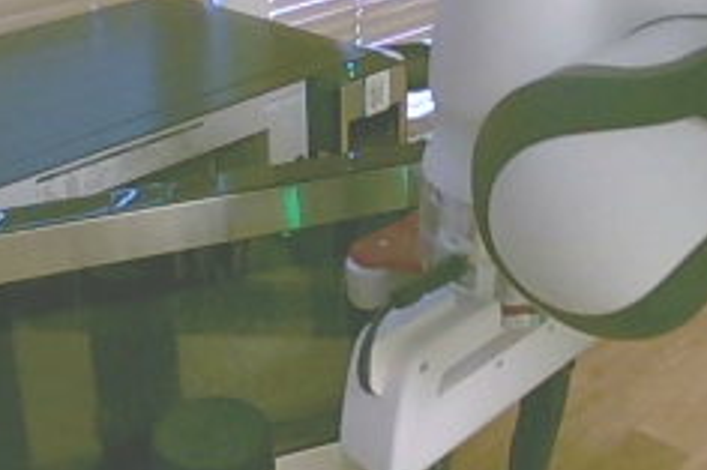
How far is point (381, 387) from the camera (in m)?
0.53
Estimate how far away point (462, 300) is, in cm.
55.7
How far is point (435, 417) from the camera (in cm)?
55.4
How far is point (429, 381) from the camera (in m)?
0.54
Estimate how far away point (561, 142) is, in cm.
40.3
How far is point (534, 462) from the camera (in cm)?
67.5
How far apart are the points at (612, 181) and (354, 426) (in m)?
0.21
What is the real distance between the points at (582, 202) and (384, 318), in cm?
15.3
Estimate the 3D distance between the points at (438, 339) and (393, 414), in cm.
3.9
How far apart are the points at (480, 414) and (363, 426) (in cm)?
7.0
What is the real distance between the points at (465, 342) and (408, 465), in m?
0.06
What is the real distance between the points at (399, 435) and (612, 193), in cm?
18.9
